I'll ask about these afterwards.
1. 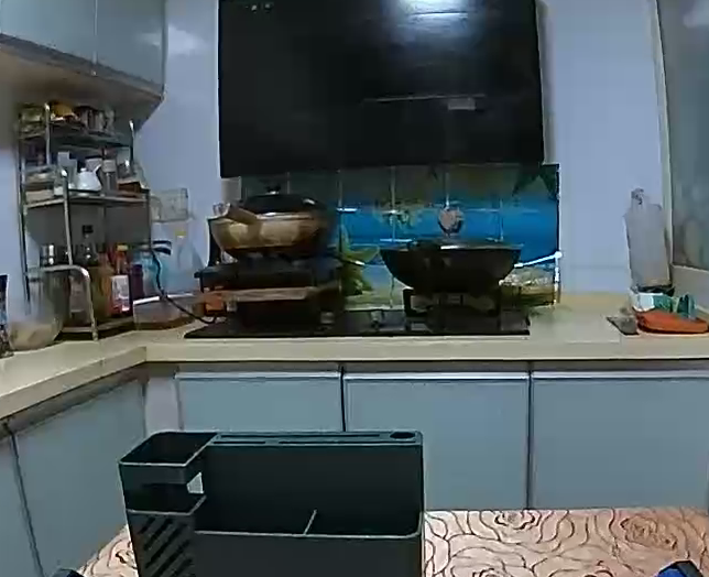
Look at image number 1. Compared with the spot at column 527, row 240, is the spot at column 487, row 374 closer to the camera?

Yep.

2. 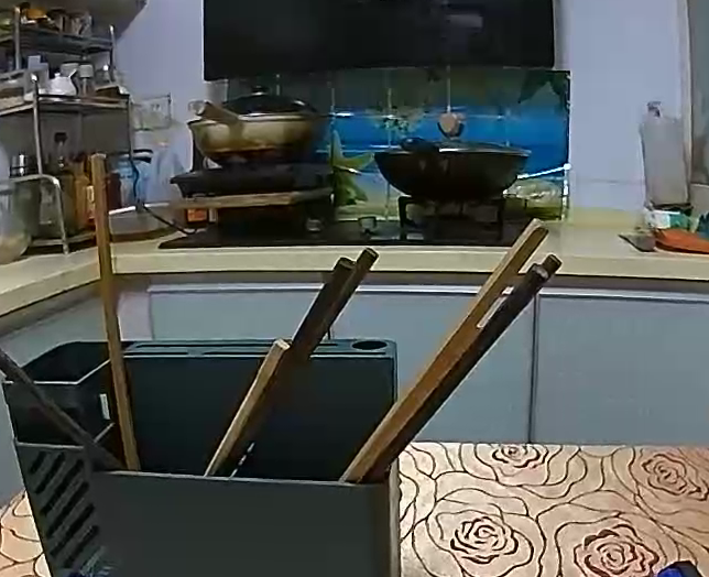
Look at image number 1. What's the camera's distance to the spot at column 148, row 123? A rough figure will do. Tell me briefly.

Approximately 195 cm.

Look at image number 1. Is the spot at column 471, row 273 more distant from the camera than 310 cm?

Nope.

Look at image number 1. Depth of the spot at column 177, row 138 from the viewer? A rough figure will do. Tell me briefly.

About 193 cm.

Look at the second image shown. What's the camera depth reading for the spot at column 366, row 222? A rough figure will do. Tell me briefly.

The depth is 130 cm.

